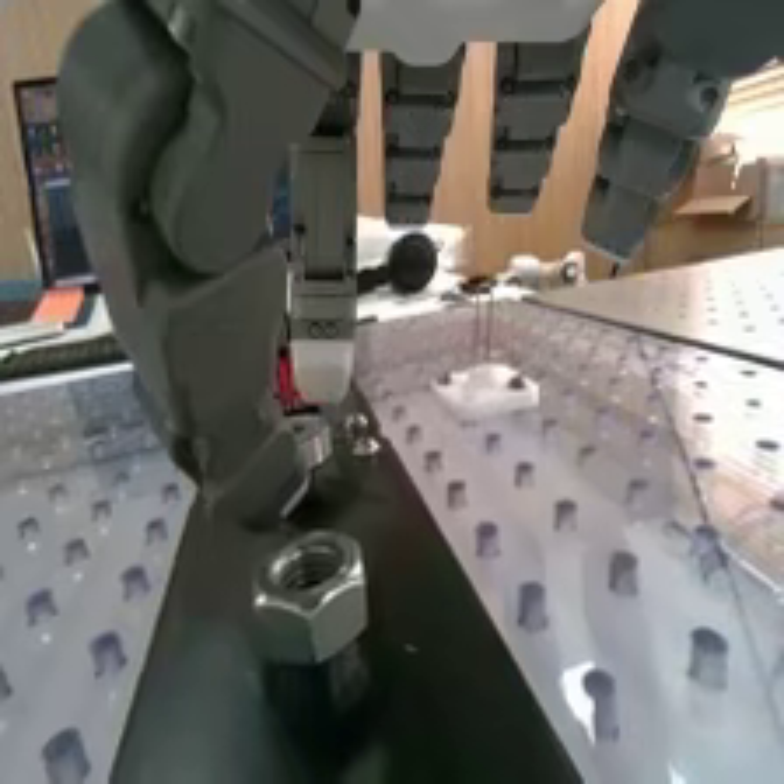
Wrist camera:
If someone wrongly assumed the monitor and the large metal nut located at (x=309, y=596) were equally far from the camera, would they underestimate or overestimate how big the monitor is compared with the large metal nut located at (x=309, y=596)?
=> Underestimate.
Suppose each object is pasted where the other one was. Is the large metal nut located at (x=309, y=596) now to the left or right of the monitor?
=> Left.
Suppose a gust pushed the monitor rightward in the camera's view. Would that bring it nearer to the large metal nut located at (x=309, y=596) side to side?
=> Yes.
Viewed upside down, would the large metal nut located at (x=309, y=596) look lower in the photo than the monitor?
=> No.
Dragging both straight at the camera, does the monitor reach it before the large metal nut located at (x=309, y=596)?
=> No.
